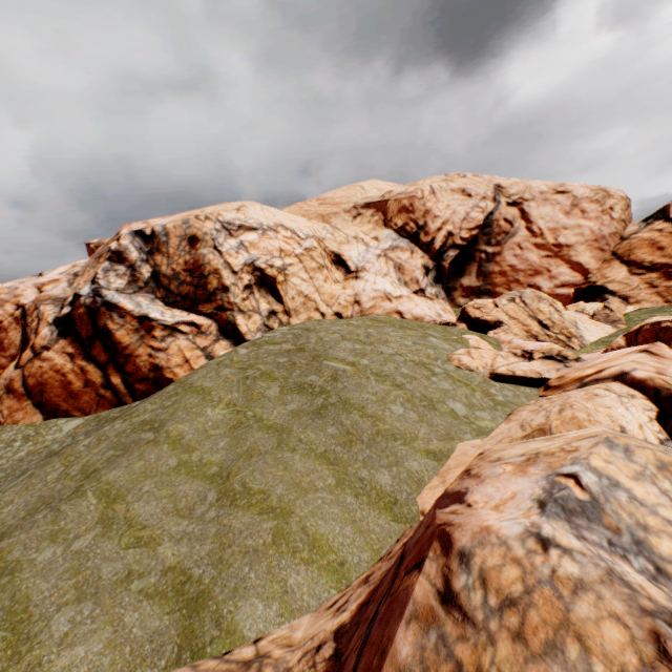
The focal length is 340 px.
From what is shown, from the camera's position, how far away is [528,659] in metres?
2.67

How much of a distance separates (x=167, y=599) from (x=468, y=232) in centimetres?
3901

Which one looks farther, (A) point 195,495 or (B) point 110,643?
(A) point 195,495

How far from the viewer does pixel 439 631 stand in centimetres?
324

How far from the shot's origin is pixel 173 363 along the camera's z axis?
24.5m

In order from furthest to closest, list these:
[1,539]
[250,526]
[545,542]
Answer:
1. [1,539]
2. [250,526]
3. [545,542]

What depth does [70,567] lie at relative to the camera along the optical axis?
1027 centimetres

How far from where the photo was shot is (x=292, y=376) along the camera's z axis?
19.6 m

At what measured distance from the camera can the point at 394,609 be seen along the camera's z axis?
12.9ft

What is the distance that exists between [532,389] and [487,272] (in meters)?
23.4

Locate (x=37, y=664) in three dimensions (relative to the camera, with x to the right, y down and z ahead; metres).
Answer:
(-6.96, 7.64, 7.83)

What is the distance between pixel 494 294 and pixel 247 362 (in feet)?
97.6

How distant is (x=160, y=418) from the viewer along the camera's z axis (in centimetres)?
1780

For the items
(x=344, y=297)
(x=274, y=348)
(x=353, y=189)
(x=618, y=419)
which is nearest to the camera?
(x=618, y=419)

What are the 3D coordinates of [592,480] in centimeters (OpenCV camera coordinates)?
(308, 173, 403)

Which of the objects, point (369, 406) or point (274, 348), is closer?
point (369, 406)

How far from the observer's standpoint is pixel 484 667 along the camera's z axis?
111 inches

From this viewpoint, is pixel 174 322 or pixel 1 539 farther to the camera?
pixel 174 322

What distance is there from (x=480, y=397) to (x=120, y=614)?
16.3 m

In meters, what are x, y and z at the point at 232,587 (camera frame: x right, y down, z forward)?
(-2.68, 6.51, 8.70)

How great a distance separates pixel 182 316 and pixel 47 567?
690 inches

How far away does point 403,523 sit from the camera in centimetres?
1106

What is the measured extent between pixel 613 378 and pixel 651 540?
1500cm
